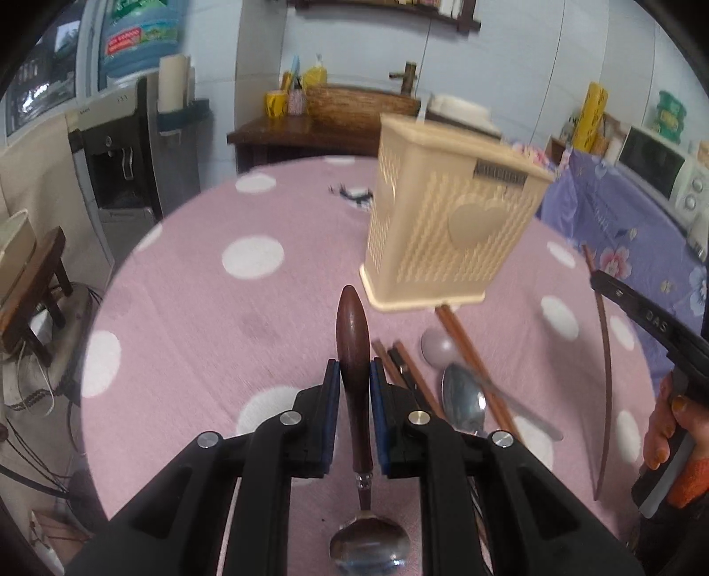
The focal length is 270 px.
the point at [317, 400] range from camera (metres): 0.09
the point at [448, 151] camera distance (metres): 0.15
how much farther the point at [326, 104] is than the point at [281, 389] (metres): 0.47
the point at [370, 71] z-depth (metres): 0.84
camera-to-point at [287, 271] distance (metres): 0.27
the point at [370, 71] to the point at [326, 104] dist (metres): 0.44
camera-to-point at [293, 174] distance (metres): 0.44
